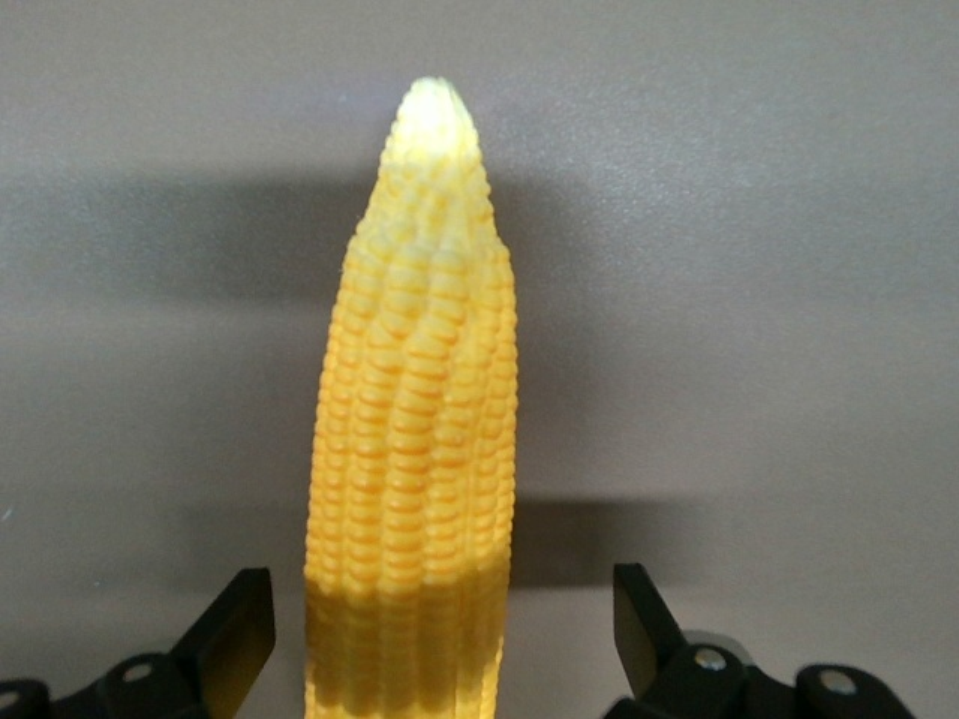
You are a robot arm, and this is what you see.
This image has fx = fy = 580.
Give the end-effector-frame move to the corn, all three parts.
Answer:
0.3 cm left / 4.9 cm up / 4.4 cm back
